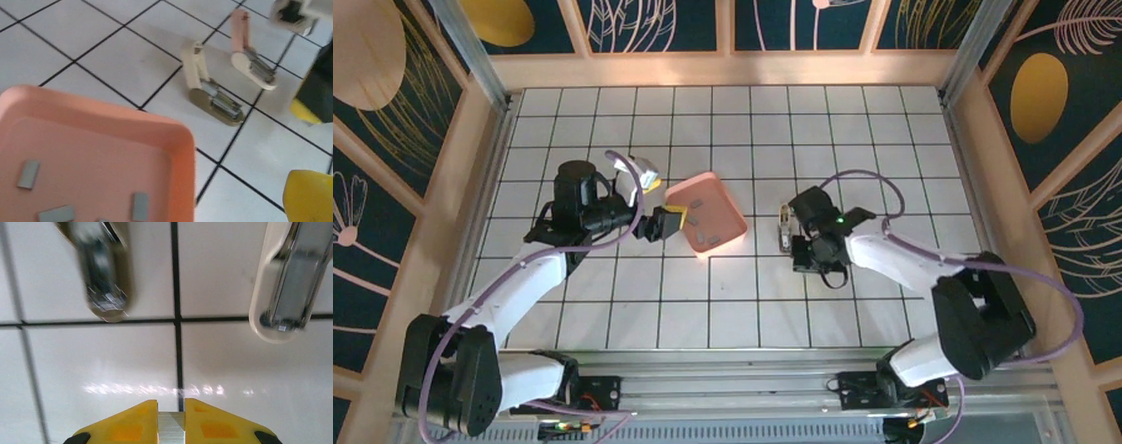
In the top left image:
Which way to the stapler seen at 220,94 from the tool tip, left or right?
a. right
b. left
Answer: a
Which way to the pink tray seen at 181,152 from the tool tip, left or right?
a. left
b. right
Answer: b
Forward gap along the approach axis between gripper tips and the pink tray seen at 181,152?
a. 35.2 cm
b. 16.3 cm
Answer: b
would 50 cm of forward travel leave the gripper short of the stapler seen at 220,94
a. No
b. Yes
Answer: a
